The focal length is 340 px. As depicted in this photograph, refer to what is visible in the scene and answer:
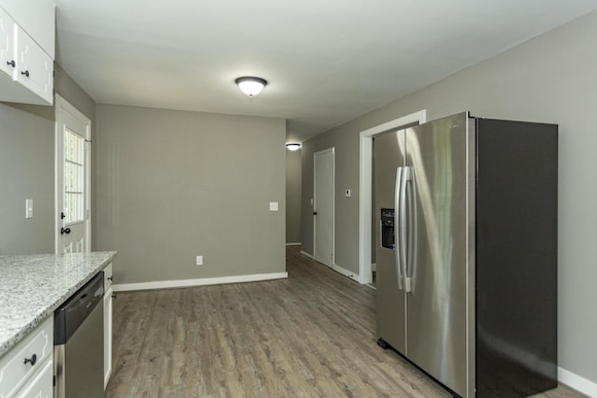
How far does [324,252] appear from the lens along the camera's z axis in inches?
244

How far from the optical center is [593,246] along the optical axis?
220cm

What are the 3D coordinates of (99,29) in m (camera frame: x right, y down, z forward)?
(-1.40, -1.20, 2.38)

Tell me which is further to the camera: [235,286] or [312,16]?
[235,286]

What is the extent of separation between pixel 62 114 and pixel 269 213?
2.85 meters

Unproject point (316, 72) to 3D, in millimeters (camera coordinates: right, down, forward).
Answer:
(171, -1206, 3255)

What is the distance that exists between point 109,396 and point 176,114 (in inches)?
138

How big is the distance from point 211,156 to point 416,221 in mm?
3251

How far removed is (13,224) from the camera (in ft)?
7.30

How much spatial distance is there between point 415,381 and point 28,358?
7.48 feet

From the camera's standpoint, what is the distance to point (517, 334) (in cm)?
220

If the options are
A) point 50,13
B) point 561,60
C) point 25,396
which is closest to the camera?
point 25,396

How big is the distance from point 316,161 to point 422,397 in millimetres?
4799

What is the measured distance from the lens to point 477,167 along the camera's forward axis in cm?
206

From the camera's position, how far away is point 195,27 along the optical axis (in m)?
2.36

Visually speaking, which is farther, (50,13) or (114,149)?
(114,149)

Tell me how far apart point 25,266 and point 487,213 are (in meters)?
2.62

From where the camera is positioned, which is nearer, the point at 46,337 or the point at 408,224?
the point at 46,337

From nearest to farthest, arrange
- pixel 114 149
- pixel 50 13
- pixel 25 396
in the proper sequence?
pixel 25 396
pixel 50 13
pixel 114 149

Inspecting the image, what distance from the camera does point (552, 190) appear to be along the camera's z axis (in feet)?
7.69

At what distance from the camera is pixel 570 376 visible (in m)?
2.30

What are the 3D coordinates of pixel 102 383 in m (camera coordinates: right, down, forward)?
(-1.07, 1.01, 1.85)

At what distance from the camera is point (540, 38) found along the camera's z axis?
2.50m
